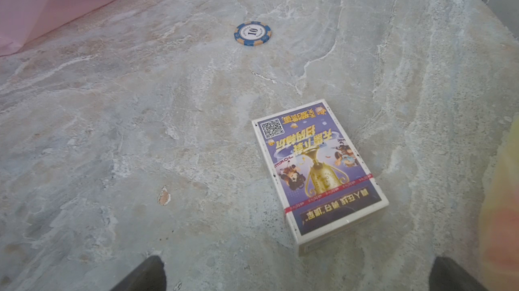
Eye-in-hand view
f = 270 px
Measure the gap from the fingertips to the poker chip located at (253, 33).
A) 37.4 cm
B) 25.5 cm
C) 54.8 cm
D) 17.4 cm
B
Which way should I jog the tool to line it up with the card box located at (318, 171), left or right?
A) right
B) left
A
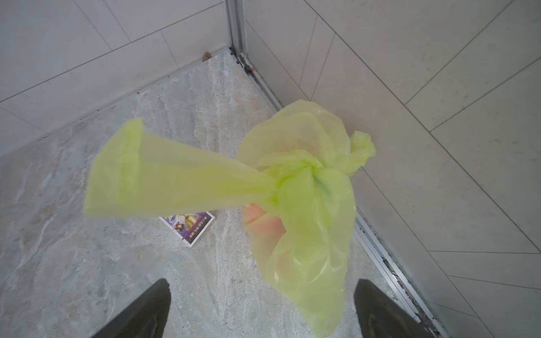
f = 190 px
Measure the gap from the fingertips to the knotted yellow bag located at (307, 187).
A) 3.2 cm
B) 7.0 cm
C) 15.3 cm
B
Which way should I jog the tool to line it up with the card box located at (190, 229), left or right?
A) left
B) right
A
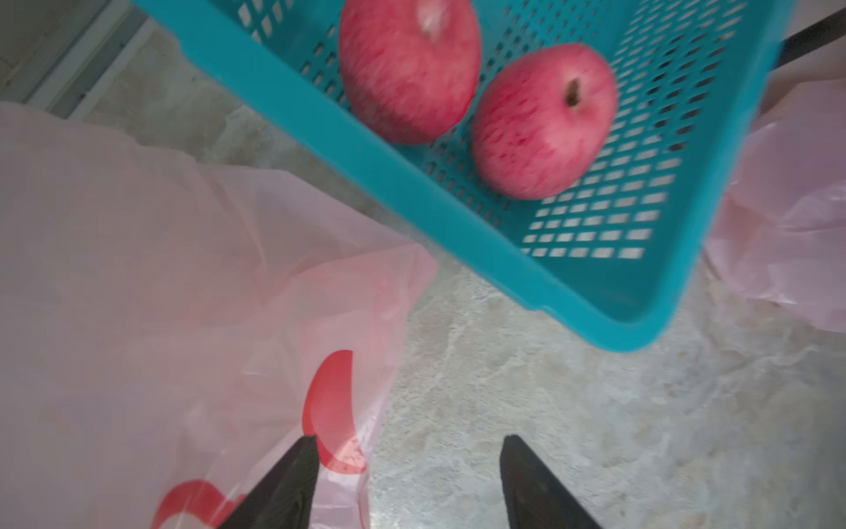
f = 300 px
Measure the gap from the fingertips to the printed pink bag located at (137, 274).
A) 33.2 cm
B) 64.3 cm
C) 17.2 cm
C
Which way should I jog the tool to line it up with the teal basket located at (366, 150), left or right?
A) left
B) right
A
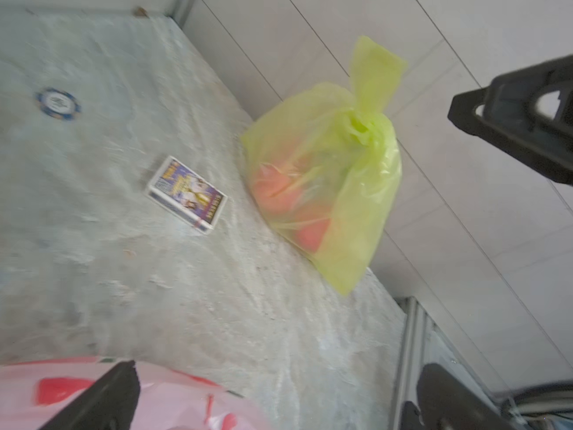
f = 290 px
Measure the gap from the fingertips to the yellow-green bag located at (326, 184).
A) 32.5 cm
B) 65.1 cm
C) 46.0 cm
A
